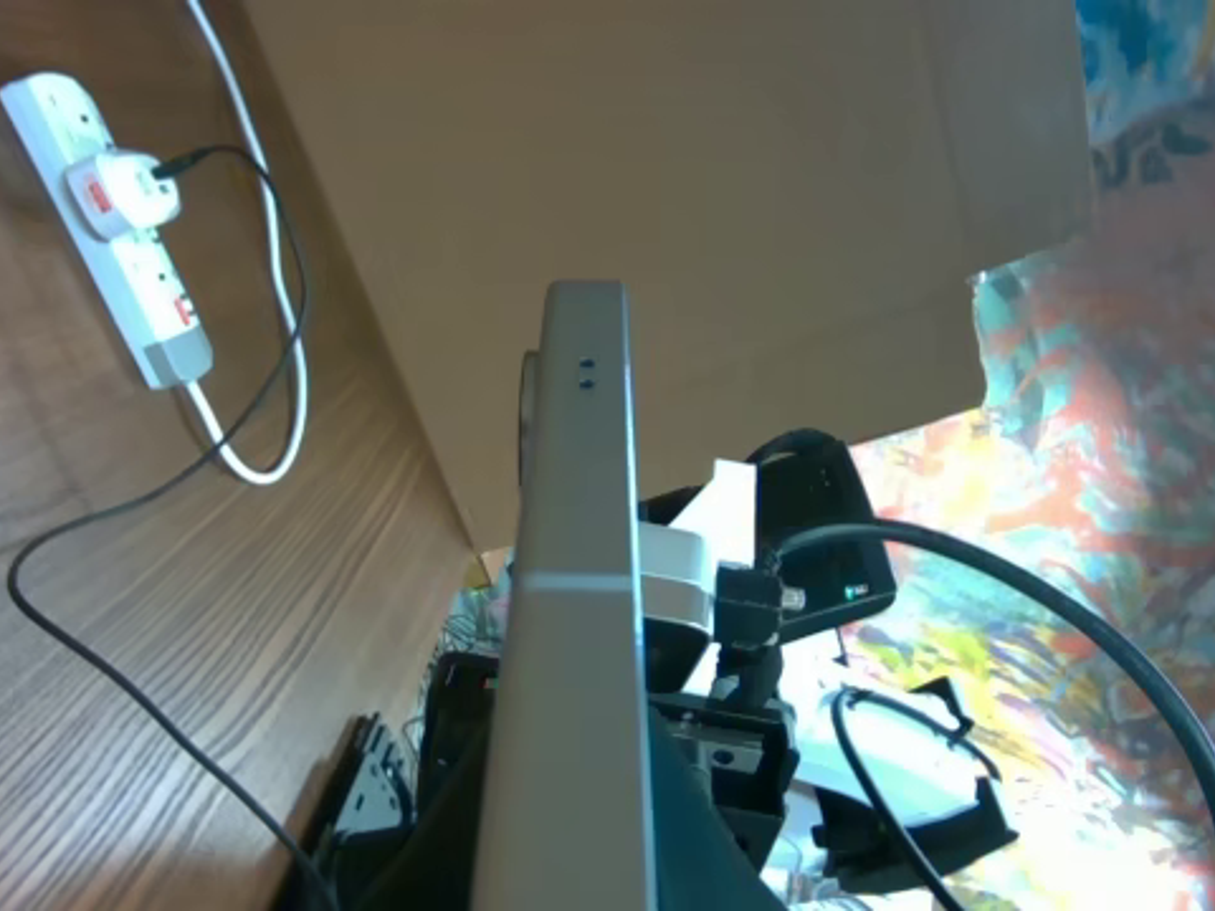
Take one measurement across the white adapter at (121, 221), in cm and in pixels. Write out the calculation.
Real size ≈ 6.9 cm
Endpoints: (77, 244), (176, 193)
Size in the image = √((176 − 77)² + (244 − 193)²) = 111 px
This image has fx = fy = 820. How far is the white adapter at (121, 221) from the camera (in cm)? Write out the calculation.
Distance from the camera = focal length × real size / size in the image = 820 × 6.9 / 111 = 51.0 cm
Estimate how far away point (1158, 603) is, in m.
2.645
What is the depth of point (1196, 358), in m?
2.374
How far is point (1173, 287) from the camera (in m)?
2.320
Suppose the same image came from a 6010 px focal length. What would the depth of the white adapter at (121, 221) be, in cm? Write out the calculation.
Distance from the camera = focal length × real size / size in the image = 6010 × 6.9 / 111 = 373.6 cm
